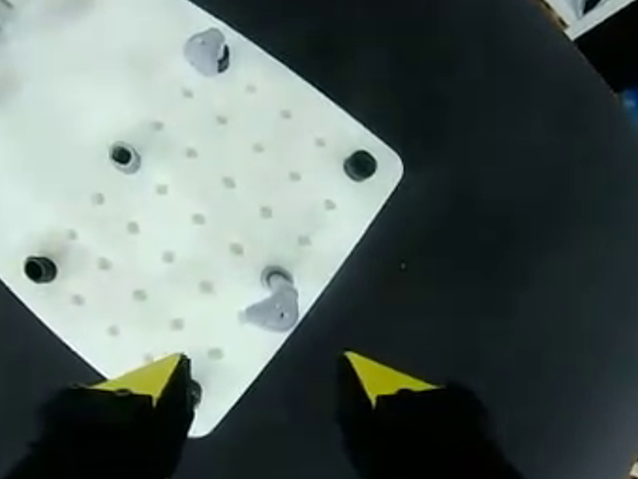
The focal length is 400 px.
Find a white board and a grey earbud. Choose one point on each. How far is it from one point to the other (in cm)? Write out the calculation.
White board: at (211, 164), depth ≈ 16.5 cm
Grey earbud: at (271, 301), depth ≈ 13.6 cm
Difference across the image ≈ 5.8 cm
Depth difference = 16.5 - 13.6 = 2.9 cm
Straight-line distance = √(difference across the image² + depth difference²) = √(5.8² + 2.9²) = 6.5 cm
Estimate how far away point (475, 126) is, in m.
0.194
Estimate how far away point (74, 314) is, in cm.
15.0
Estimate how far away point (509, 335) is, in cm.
18.5
